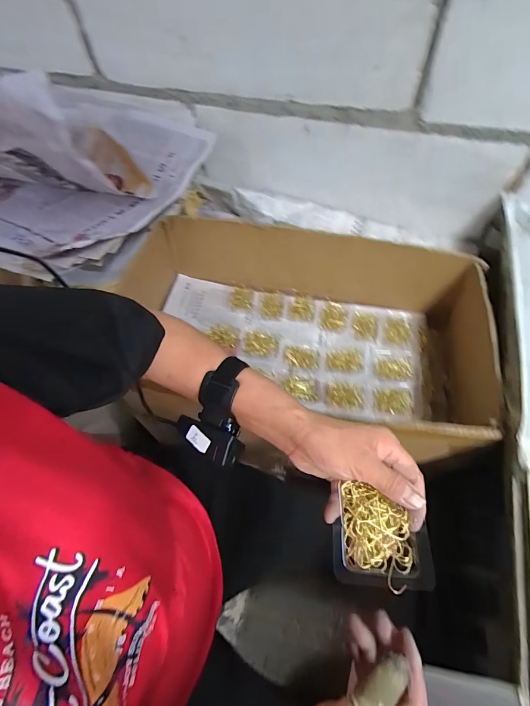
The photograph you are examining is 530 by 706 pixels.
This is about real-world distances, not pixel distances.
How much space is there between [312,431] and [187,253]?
55.6 centimetres

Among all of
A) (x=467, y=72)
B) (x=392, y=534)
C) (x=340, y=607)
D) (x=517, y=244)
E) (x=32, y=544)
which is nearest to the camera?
(x=32, y=544)

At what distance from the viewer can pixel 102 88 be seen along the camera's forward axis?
0.701 m

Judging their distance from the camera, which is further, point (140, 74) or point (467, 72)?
point (140, 74)

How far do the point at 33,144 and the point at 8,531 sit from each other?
57.4 centimetres

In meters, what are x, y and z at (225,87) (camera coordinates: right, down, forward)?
(-0.073, -0.490, 0.622)

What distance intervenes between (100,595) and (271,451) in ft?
1.392

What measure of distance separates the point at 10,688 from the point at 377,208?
31.43 inches

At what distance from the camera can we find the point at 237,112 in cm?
64.9

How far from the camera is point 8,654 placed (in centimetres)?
18.0

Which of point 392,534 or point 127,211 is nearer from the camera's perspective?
point 392,534

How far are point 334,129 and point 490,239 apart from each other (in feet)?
1.242

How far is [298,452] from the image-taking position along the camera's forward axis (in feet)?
0.990

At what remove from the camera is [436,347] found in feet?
2.157

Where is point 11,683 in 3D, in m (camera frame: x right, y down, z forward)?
(-0.133, 0.173, 0.177)

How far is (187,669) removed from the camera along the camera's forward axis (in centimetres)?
37.1

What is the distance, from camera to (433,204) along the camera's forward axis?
0.662 m

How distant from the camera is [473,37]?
45.8 centimetres

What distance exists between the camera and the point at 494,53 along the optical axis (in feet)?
1.518

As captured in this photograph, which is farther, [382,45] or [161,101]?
[161,101]

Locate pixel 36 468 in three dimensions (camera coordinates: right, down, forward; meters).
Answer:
(-0.148, 0.075, 0.219)

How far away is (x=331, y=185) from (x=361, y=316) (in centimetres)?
27.7

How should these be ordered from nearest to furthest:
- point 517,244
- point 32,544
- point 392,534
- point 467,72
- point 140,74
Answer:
point 32,544 < point 392,534 < point 467,72 < point 517,244 < point 140,74
